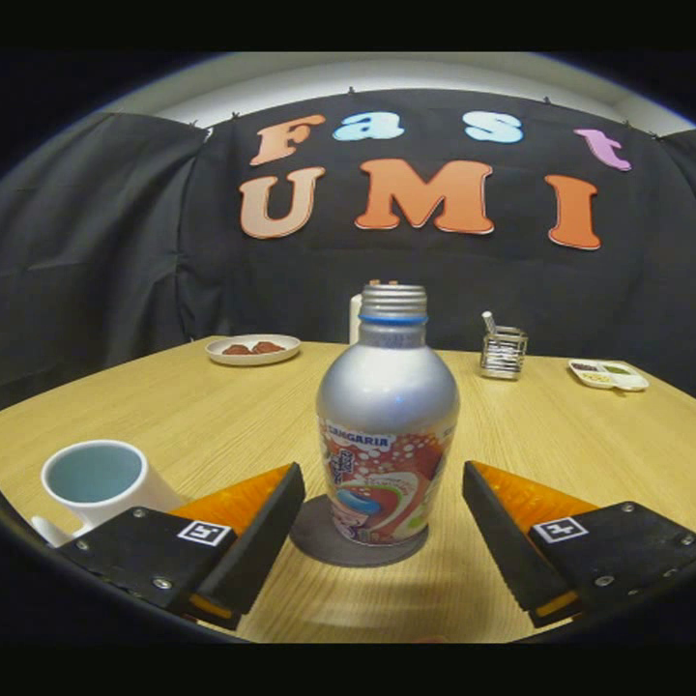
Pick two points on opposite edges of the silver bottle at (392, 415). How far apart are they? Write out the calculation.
Physical span ≈ 5.4 cm
Endpoints: (316, 405), (455, 425)
Span in the image = √((455 - 316)² + (425 - 405)²) = 140 px
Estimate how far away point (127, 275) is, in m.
0.807
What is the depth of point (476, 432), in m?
0.320
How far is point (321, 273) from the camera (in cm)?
87.6
